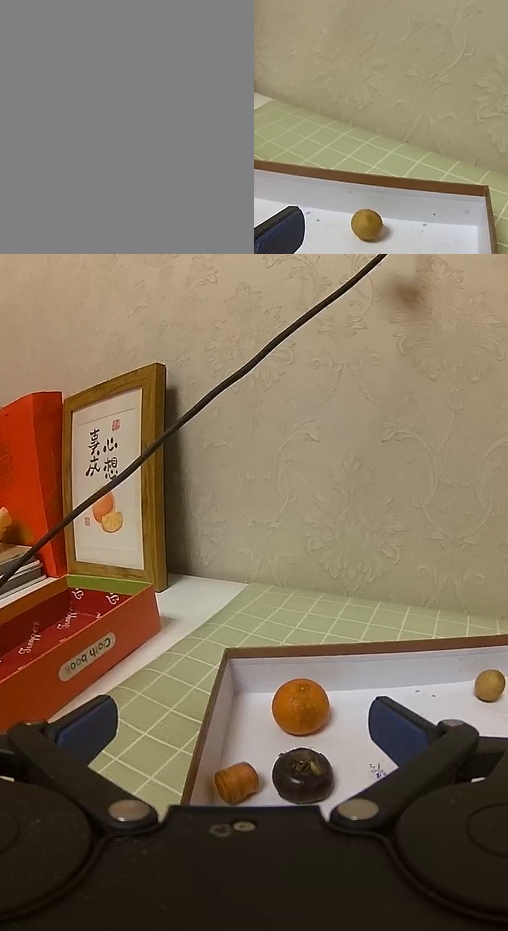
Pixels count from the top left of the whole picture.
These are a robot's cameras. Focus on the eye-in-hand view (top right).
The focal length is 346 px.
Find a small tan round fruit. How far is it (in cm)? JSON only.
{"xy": [367, 224], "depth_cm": 27.5}
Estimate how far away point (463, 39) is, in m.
0.385
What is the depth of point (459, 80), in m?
0.405
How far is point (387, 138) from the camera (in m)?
0.447
